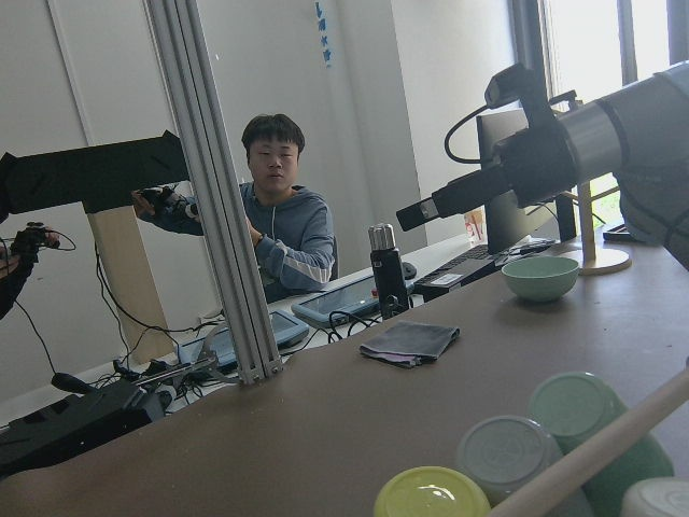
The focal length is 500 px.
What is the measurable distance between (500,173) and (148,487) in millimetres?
516

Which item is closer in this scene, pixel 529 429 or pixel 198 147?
pixel 529 429

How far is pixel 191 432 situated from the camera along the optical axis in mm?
678

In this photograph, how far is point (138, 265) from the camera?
126.3 cm

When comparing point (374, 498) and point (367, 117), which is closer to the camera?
point (374, 498)

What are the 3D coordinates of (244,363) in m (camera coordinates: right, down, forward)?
(-0.155, 0.160, 0.779)

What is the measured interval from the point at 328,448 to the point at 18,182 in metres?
0.963

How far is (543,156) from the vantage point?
1.473ft

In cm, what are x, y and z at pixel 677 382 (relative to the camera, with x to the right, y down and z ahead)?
(19.0, 7.0, 28.4)

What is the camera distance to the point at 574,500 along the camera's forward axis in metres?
0.280

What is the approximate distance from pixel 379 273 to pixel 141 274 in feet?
1.991

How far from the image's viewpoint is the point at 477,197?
0.463 meters

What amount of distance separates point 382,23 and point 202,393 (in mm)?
2153

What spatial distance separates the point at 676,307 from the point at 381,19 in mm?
2185

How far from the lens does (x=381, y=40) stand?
254.1 centimetres

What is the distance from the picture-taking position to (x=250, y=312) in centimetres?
77.3

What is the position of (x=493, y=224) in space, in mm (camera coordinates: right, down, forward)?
(340, -82, 1140)

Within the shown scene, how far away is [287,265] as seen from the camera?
60.92 inches

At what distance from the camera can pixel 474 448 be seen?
0.951ft

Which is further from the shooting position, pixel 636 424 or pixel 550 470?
pixel 636 424

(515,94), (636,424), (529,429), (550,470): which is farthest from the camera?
(515,94)

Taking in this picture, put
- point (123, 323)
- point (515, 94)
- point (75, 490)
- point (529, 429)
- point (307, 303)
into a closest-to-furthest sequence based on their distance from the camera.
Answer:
point (529, 429), point (515, 94), point (75, 490), point (123, 323), point (307, 303)

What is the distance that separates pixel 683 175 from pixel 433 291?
828mm
